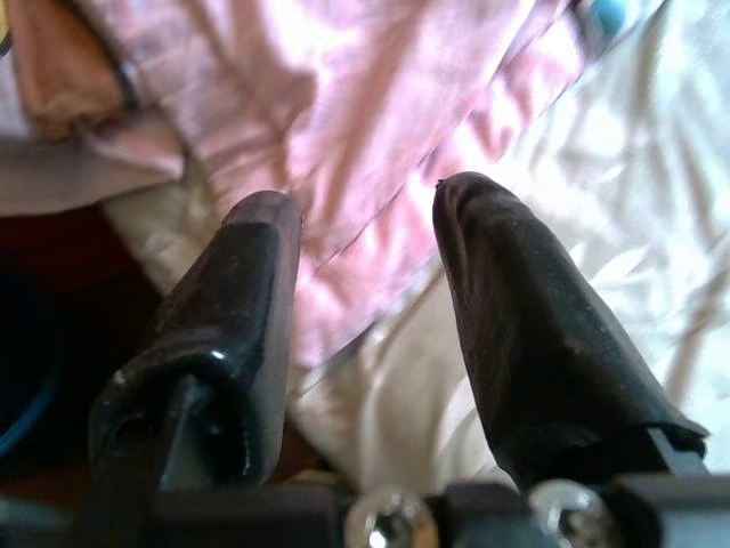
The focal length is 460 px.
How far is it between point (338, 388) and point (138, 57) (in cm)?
23.0

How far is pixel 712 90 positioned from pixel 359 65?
0.805ft

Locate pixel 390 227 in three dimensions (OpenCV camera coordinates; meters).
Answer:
(0.018, -0.025, 0.265)

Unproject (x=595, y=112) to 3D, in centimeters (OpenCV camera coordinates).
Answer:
(16.2, -10.8, 30.7)

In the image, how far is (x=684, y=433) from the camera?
0.061m

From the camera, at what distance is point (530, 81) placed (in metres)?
0.293

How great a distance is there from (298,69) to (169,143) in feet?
0.329

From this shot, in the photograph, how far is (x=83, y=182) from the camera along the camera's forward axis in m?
0.322

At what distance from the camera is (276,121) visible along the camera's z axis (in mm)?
274

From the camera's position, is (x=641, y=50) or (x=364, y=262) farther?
(x=641, y=50)

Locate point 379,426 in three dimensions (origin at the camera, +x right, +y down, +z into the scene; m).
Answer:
(0.012, 0.094, 0.273)

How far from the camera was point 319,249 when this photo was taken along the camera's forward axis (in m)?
0.260

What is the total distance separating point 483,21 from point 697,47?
0.174m

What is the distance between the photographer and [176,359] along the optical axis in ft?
0.210

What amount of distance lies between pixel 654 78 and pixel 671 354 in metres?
0.192

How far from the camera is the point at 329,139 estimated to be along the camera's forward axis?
0.880ft

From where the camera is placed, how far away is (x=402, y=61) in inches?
10.34

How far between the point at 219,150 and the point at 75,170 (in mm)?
112

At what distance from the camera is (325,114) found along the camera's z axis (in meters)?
0.269
